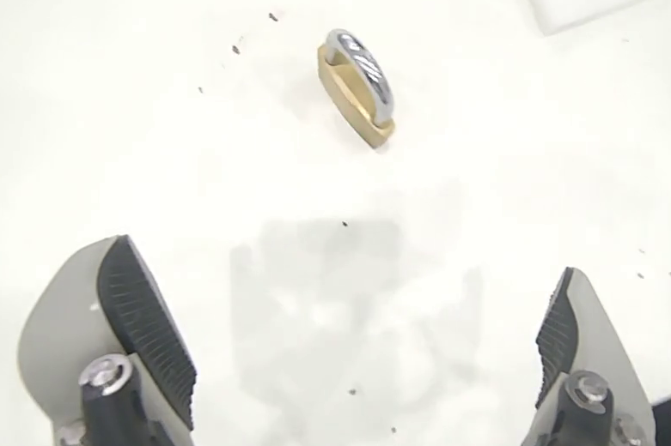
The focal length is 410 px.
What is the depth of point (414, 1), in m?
0.199
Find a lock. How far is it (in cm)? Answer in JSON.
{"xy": [356, 88], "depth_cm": 17.8}
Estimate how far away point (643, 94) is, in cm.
21.3
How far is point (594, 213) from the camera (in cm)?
21.8
